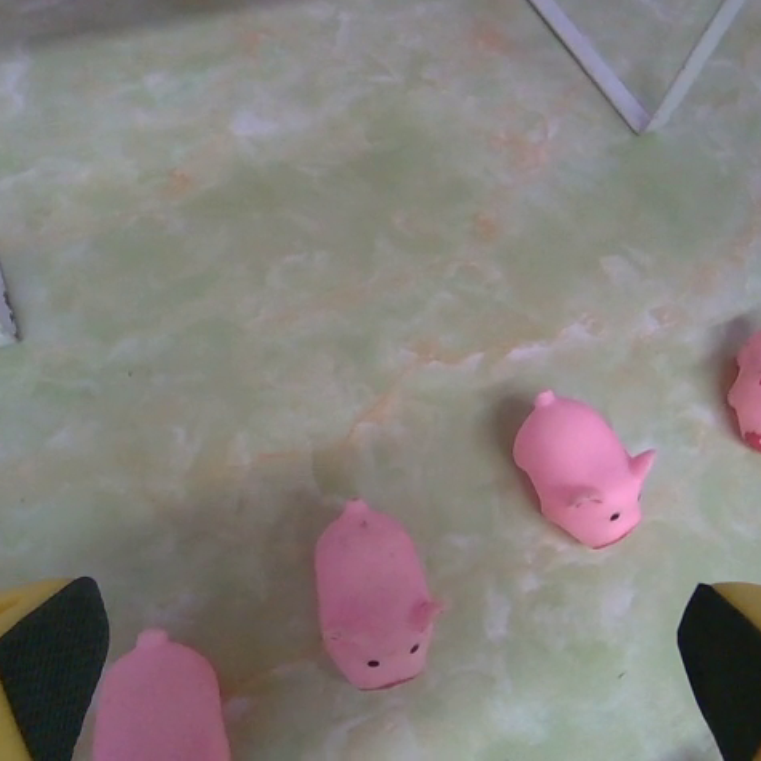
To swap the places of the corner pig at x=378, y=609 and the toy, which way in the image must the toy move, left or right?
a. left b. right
a
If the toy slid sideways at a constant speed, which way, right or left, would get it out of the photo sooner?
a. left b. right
b
